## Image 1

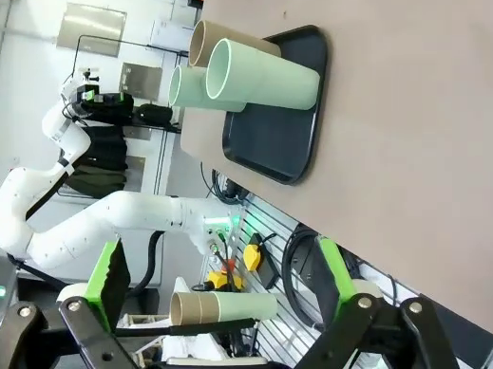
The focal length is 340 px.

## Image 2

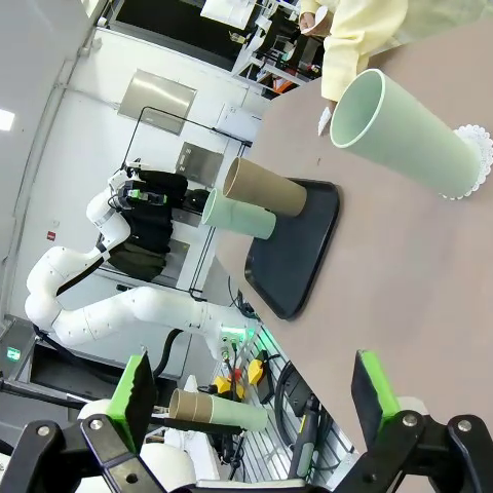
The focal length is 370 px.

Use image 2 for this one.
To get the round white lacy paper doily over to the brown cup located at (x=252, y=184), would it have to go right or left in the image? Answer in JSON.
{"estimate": "left"}
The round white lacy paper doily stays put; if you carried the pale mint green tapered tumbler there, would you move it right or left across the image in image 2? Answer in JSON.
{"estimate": "right"}
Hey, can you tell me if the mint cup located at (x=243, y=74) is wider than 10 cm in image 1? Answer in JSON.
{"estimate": false}
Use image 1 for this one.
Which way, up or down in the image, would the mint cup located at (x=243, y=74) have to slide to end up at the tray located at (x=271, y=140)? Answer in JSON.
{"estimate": "down"}
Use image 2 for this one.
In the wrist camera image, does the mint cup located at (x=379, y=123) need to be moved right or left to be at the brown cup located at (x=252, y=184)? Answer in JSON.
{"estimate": "left"}
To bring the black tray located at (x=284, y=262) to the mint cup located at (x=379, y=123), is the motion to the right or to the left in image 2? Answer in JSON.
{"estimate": "right"}
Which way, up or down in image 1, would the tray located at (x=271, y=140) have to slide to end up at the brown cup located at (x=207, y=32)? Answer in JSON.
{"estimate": "up"}
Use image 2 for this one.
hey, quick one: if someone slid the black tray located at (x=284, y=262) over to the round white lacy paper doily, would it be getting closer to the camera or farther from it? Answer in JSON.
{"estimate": "closer"}
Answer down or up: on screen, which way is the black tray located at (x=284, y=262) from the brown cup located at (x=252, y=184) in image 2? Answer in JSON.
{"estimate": "down"}
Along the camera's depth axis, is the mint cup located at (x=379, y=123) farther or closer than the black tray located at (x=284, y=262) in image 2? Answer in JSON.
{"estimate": "closer"}
